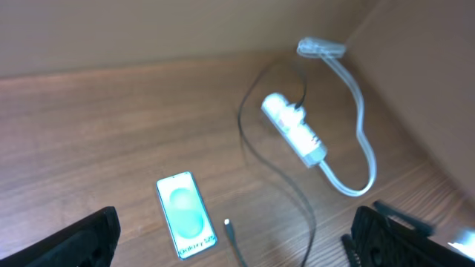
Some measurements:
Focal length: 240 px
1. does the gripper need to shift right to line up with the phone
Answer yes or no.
no
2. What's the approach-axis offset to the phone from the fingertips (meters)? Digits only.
0.239
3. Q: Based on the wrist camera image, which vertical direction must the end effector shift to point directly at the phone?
down
